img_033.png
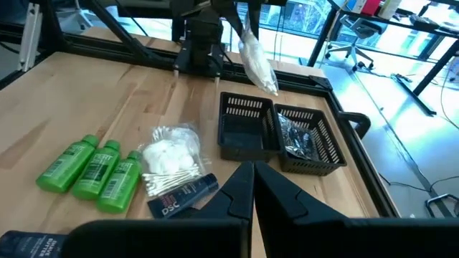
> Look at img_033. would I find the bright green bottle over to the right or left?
left
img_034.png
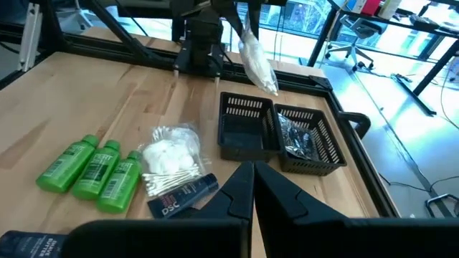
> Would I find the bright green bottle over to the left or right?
left
